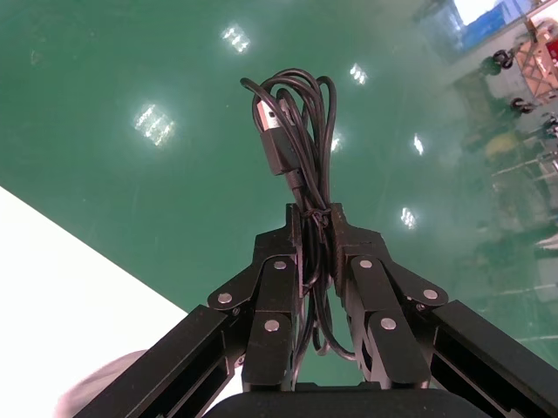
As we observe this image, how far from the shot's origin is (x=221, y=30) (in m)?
0.709

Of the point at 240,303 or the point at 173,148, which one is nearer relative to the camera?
the point at 240,303

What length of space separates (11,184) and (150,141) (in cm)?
17.9

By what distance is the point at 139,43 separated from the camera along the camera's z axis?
1.873ft

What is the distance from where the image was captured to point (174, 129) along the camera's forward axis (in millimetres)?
564

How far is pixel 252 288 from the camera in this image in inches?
4.20

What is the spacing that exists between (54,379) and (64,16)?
1.447 ft

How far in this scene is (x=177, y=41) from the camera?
62.5 cm

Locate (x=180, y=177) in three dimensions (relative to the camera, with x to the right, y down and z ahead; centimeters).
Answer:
(-14.0, -4.5, 54.4)

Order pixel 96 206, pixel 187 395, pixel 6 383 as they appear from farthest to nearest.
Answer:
pixel 96 206 → pixel 6 383 → pixel 187 395

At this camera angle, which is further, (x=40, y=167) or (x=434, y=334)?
(x=40, y=167)

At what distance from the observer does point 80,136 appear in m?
0.465

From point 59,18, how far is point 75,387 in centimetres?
44.6

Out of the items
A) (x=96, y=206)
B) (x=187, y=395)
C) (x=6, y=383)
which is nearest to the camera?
(x=187, y=395)

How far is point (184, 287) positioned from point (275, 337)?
0.432 meters

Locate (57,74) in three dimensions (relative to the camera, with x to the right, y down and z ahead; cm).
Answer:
(-27.0, -16.4, 47.0)

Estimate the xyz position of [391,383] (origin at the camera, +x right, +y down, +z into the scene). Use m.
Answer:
(0.022, 0.034, 0.072)

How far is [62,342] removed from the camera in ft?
1.195

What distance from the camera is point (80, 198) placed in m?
0.440

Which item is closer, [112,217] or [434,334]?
[434,334]

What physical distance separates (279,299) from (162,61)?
22.86 inches

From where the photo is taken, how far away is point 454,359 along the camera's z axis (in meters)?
0.089

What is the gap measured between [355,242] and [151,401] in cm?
8.0
